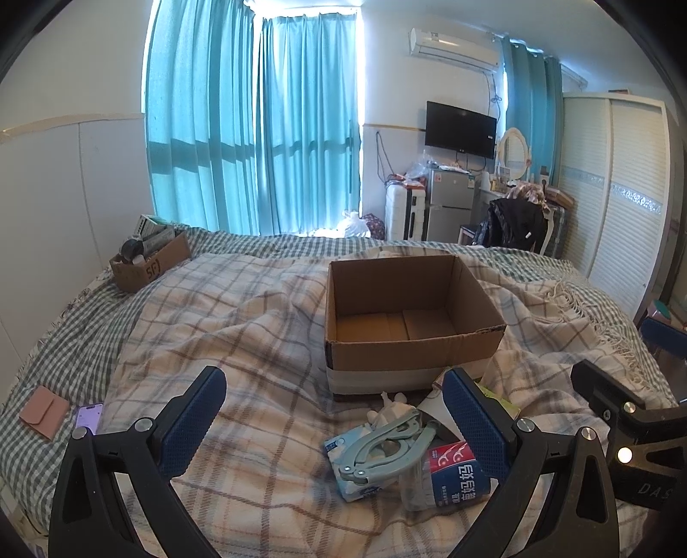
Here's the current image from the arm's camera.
farther from viewpoint pixel column 280, row 122 vs pixel column 322, row 263: pixel column 280, row 122
viewer distance to pixel column 341, row 234: 188 cm
which farther pixel column 415, row 215 vs pixel column 161, row 317: pixel column 415, row 215
sensor-to-pixel column 429, row 185 distance: 191 cm
3D distance between pixel column 322, row 263 and pixel column 415, row 215: 160 cm
